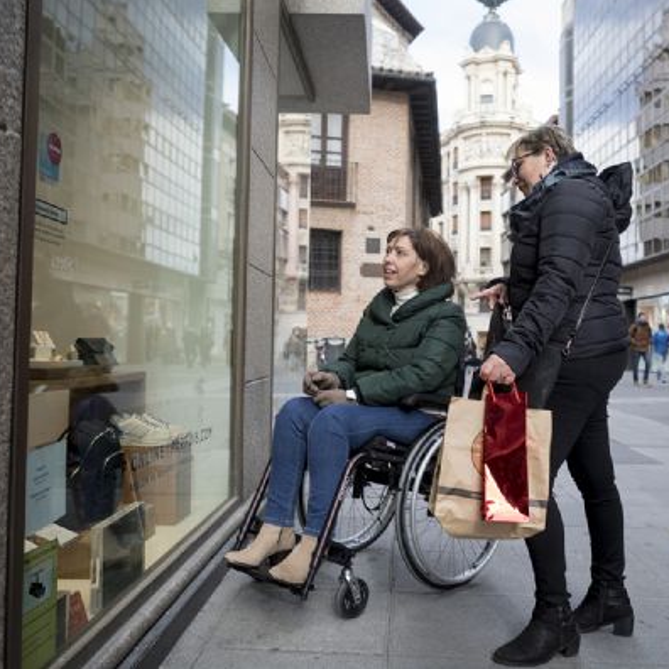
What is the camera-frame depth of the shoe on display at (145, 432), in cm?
317.6
